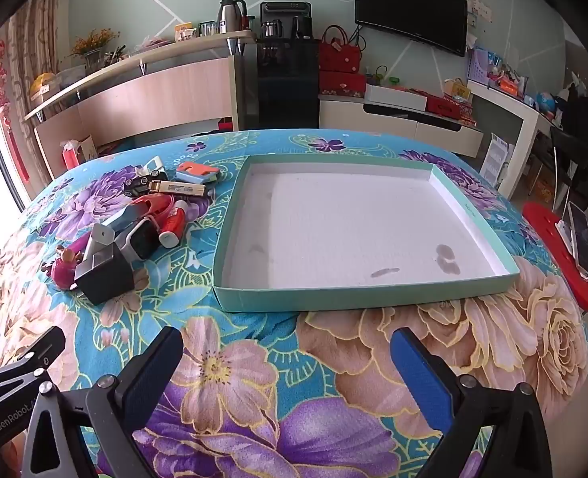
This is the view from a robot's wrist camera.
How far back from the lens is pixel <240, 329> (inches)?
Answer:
Roughly 6.8in.
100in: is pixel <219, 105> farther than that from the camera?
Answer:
No.
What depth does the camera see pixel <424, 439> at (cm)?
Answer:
Roughly 10.5cm.
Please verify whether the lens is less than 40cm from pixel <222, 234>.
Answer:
Yes.
